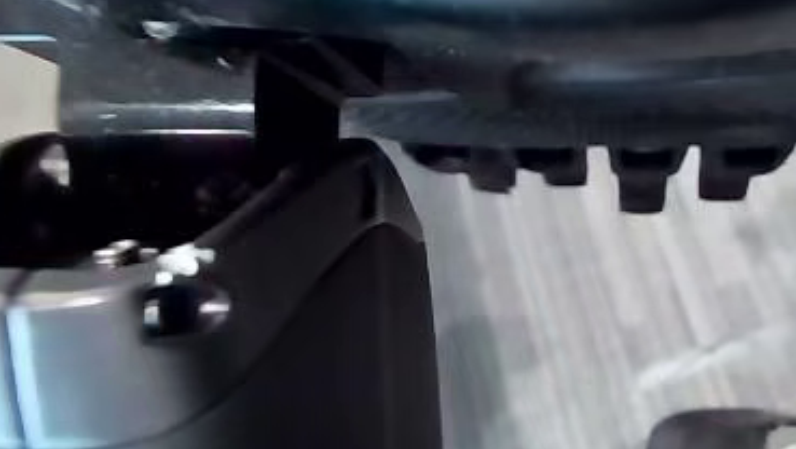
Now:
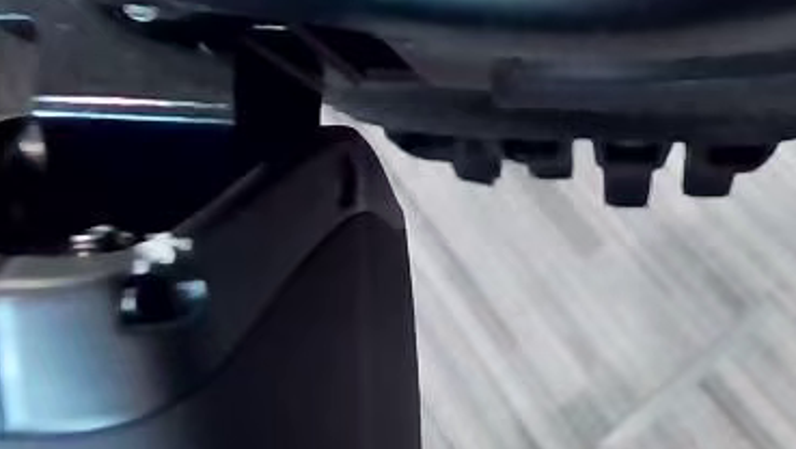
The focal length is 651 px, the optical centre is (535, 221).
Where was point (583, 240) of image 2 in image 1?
hidden
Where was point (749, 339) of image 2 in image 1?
out of view
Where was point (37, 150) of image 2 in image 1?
on the gripper
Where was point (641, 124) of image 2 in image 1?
on the gripper
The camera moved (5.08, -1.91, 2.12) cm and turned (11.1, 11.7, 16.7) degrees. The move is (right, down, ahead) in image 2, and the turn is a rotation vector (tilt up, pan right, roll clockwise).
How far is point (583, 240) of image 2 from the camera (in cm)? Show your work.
In image 1: hidden, so can't triangulate
Estimated depth ≈ 59.8 cm
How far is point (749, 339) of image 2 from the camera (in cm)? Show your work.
In image 1: out of view, so can't triangulate
Estimated depth ≈ 53.7 cm
